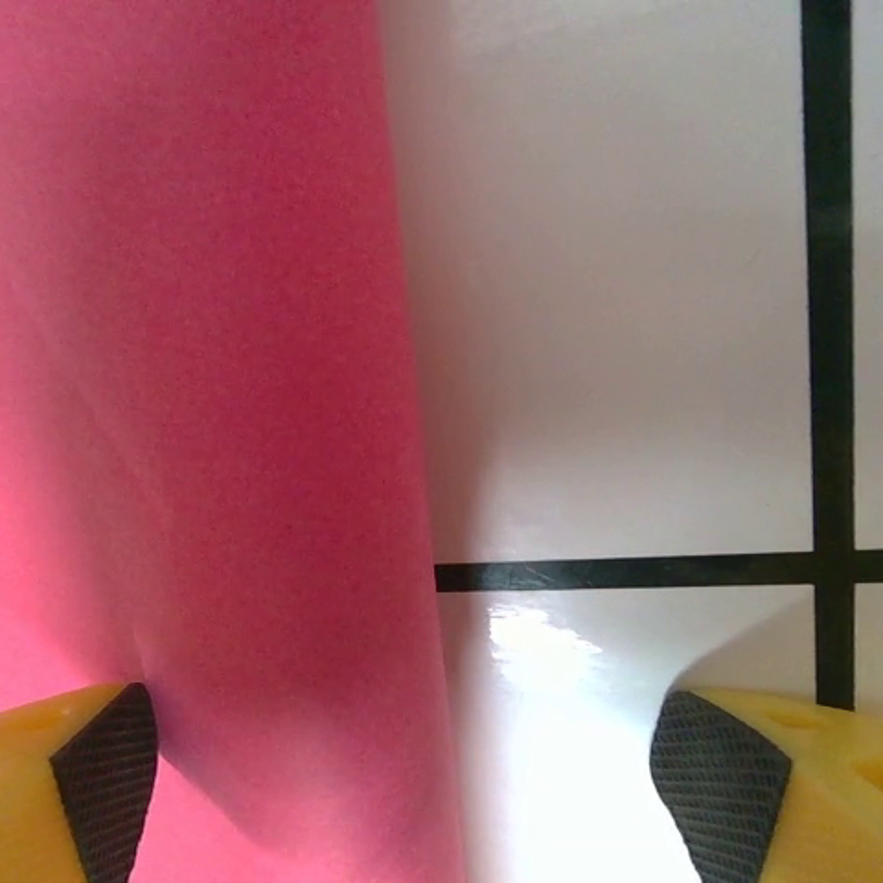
(1) Please estimate how far the pink sheet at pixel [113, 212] lies ahead of the gripper tips along its pointing axis. Reply in plain English.
Solution: The axial distance from the jaws to the pink sheet is 0.011 m.
(2) sideways and vertical correction to aim the gripper at the pink sheet? Reply in plain English.
Solution: Depth aside, aligning with the pink sheet needs a move of 0.032 m left and 0.061 m up.
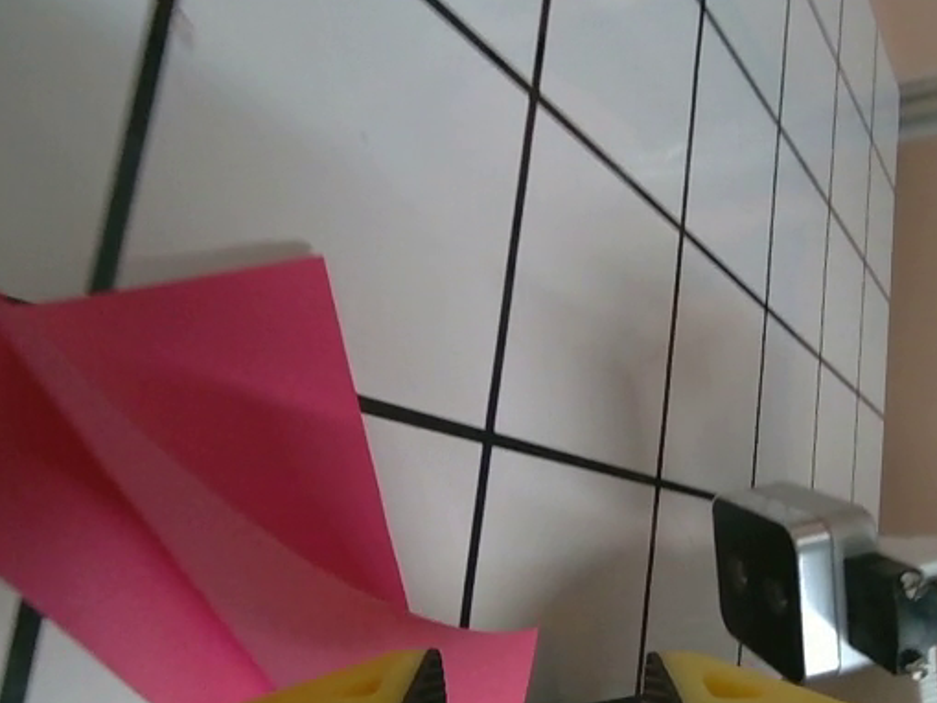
(3) Please estimate how far the paper at pixel [199, 442] lies ahead of the gripper tips along its pointing axis. Reply in plain English.
Solution: The axial distance from the jaws to the paper at pixel [199, 442] is 0.045 m.
(4) sideways and vertical correction to aim the gripper at the paper at pixel [199, 442]? Reply in plain English.
Solution: Depth aside, aligning with the paper at pixel [199, 442] needs a move of 0.061 m left and 0.011 m up.
